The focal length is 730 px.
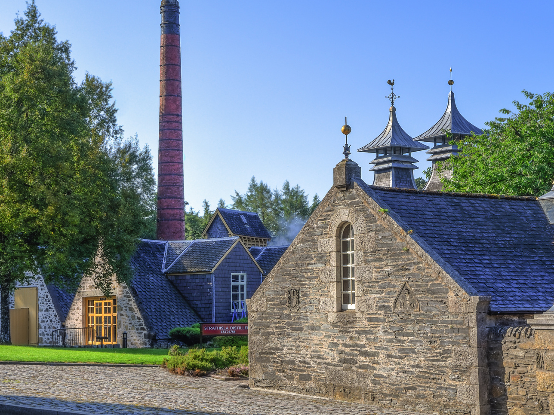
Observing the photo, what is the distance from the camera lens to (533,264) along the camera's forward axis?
48.7ft

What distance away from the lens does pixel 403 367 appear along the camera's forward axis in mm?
14173

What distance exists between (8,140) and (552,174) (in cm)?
2152

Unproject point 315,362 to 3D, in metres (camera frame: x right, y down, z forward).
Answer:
(0.87, 3.50, 16.35)

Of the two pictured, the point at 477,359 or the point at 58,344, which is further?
the point at 58,344

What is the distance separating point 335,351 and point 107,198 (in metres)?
19.6

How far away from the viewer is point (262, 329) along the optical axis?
1779cm

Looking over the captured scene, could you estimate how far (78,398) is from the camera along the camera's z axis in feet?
45.7

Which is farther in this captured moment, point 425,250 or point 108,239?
point 108,239

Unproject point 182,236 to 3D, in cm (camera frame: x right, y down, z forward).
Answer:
(-589, 181, 4528)

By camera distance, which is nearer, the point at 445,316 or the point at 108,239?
the point at 445,316

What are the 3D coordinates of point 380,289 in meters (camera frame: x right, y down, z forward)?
(2.12, 1.68, 14.85)

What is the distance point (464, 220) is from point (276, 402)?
561 centimetres

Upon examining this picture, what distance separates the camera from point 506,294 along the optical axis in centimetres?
1342

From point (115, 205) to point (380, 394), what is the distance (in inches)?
852

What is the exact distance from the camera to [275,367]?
17346mm

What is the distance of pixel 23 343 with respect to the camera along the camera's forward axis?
36.3 meters

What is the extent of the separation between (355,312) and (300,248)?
238cm

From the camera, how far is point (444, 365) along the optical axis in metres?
13.3

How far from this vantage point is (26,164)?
95.7ft

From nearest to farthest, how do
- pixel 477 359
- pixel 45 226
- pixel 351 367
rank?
pixel 477 359 < pixel 351 367 < pixel 45 226

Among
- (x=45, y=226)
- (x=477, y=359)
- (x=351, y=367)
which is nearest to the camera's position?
(x=477, y=359)

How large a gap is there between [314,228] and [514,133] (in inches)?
645
